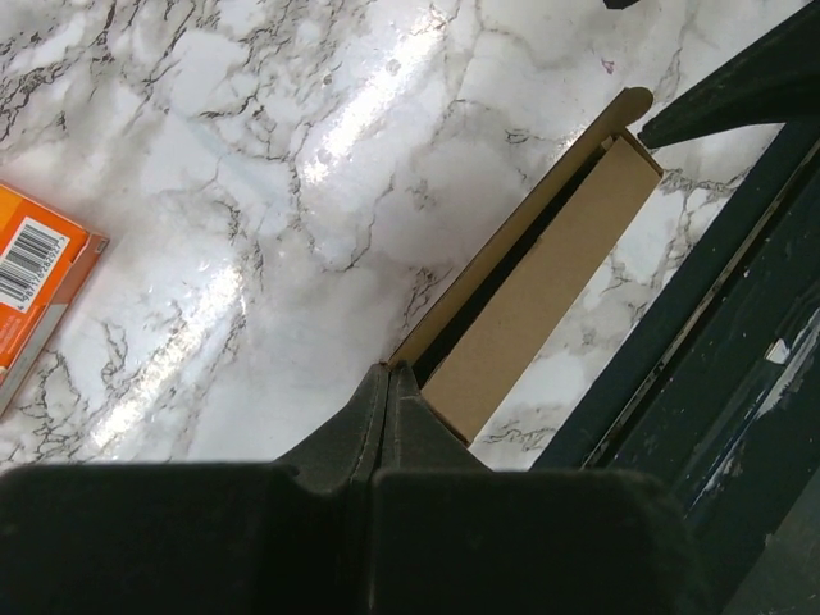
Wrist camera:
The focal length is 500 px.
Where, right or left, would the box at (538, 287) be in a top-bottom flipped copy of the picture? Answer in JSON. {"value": "right"}
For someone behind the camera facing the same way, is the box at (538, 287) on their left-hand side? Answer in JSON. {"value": "no"}
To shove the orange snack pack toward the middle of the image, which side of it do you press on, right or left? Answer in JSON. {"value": "left"}
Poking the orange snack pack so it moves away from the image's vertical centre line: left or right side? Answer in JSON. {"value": "right"}
